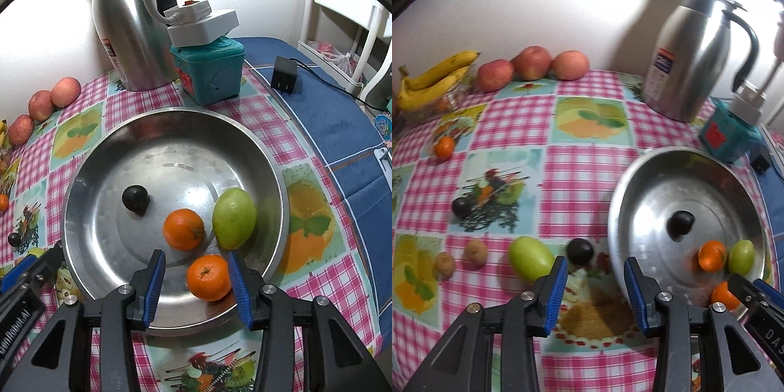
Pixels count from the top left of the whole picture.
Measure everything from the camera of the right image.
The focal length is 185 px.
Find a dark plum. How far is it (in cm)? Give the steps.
Position in the image: (580, 251)
Endpoints: (580, 237), (580, 266)
Apparent span = 266 − 237 = 29 px
True span ≈ 2.8 cm
Depth = focal length × true span / apparent span = 185 × 2.8 / 29 = 17.9 cm
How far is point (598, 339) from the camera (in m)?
0.15
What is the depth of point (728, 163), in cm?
26.6
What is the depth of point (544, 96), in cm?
27.0
